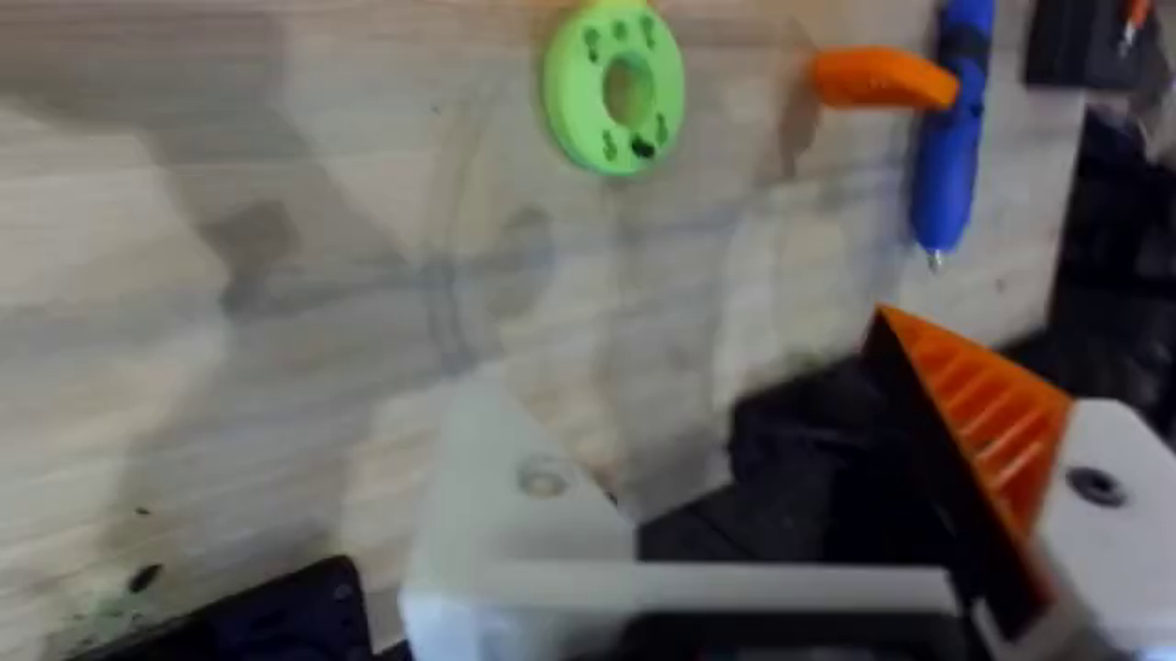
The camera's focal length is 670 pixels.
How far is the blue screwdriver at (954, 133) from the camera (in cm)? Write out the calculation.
Real size ≈ 5.1 cm
Endpoints: (921, 129), (980, 137)
Apparent size = √((980 - 921)² + (137 - 129)²) = 60 px
Depth = focal length × real size / apparent size = 670 × 5.1 / 60 = 56.9 cm
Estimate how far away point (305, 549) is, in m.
0.327
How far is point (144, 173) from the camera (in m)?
0.262
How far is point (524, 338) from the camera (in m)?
0.382
